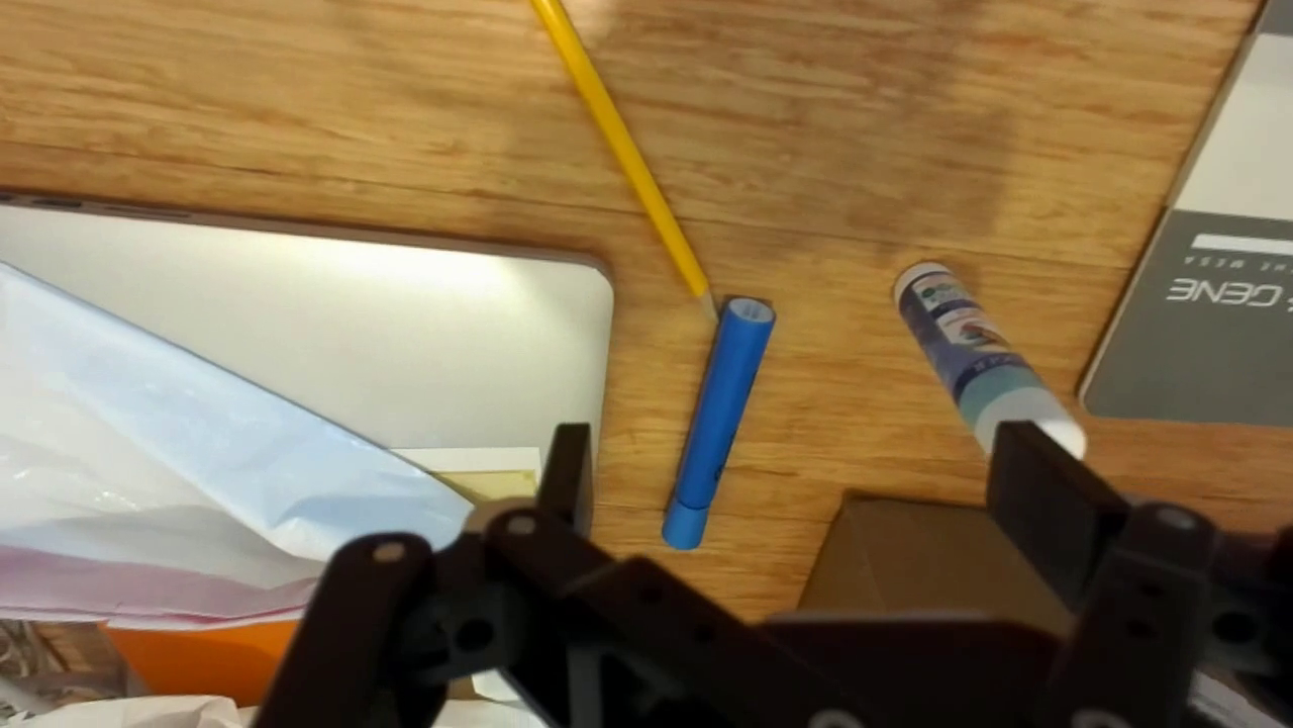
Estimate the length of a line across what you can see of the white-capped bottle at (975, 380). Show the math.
Real size ≈ 2.1 cm
Opposite edges: (953, 399), (1012, 350)
Apparent size = √((1012 - 953)² + (399 - 350)²) = 77 px
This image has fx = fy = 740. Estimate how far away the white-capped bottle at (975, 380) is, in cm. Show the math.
Distance = focal length × real size / apparent size = 740 × 2.1 / 77 = 20.2 cm
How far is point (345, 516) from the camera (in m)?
0.256
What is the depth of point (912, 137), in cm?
24.0
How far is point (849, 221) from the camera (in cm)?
25.6
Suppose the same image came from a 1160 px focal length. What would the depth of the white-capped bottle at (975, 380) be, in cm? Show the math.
Distance = focal length × real size / apparent size = 1160 × 2.1 / 77 = 31.6 cm
